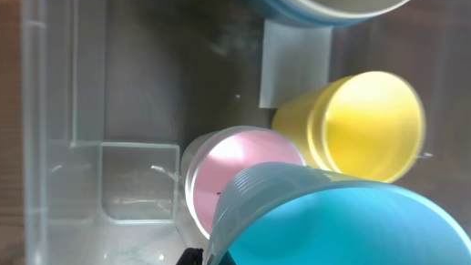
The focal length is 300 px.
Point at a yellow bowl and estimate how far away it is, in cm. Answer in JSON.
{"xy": [353, 125], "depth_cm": 25.3}
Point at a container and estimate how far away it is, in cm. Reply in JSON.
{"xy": [350, 251], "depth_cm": 12.9}
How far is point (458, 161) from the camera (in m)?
0.35
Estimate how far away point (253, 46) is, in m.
0.28
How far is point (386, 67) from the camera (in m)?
0.31
